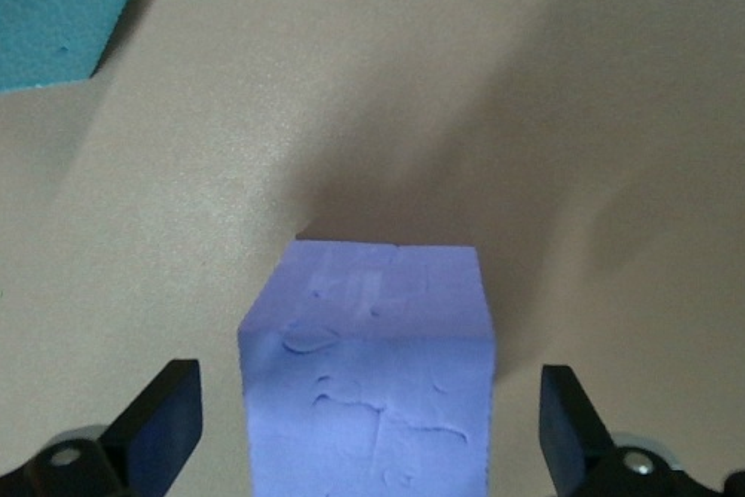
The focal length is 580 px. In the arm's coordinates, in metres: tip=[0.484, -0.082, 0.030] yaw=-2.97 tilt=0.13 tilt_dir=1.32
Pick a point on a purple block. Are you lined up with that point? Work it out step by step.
Purple block: at (369, 401)
Spot straight below the gripper: (371, 394)
Gap right in the image ≈ 0.003 m
Gap up in the image ≈ 0.011 m
Image right, in the arm's axes = (cos(yaw), sin(yaw)) = (cos(-2.97), sin(-2.97)) = (-0.985, -0.171)
Image up, in the arm's axes = (-sin(yaw), cos(yaw)) = (0.171, -0.985)
Move = gap right · image right + gap up · image up = 0.003 · (-0.985, -0.171) + 0.011 · (0.171, -0.985) = (-0.001, -0.011) m
New position = tip + move = (0.484, -0.082) + (-0.001, -0.011) = (0.483, -0.093) m
Length of the move = √((-0.001)² + (-0.011)²) = 0.011 m
Lined up (within 0.02 m)? 0.011 < 0.02, so yes
